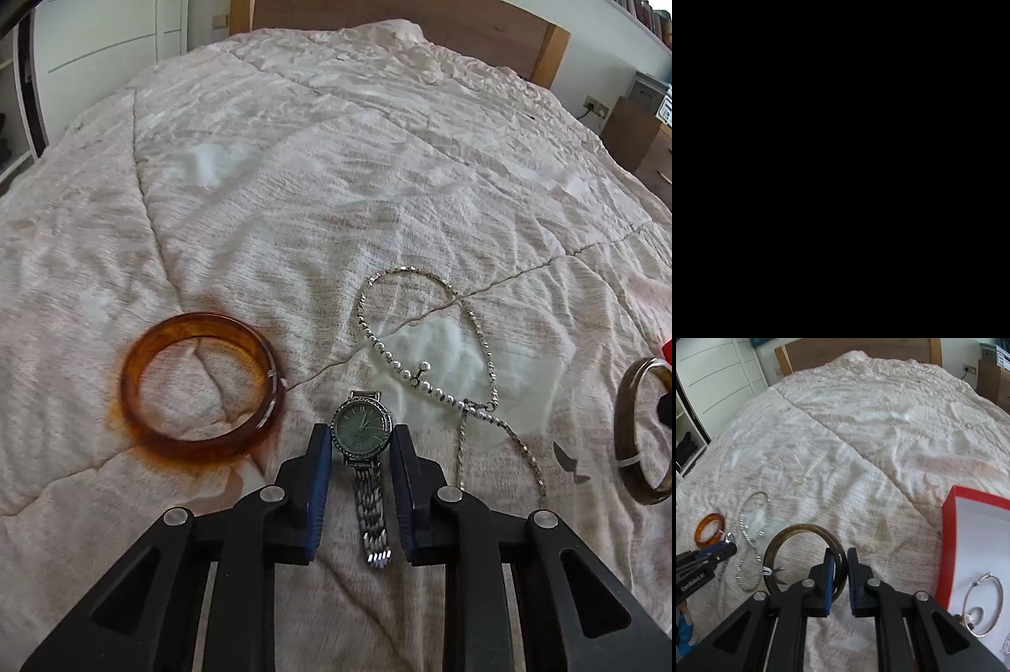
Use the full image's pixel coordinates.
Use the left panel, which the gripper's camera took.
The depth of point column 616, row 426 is 3.6 inches.
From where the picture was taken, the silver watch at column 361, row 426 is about 4.6 inches away.
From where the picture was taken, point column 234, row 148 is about 9.7 inches away.
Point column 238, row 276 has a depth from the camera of 6.5 inches.
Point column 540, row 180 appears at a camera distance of 11.5 inches.
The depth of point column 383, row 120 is 12.5 inches.
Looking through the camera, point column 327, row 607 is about 3.4 inches away.
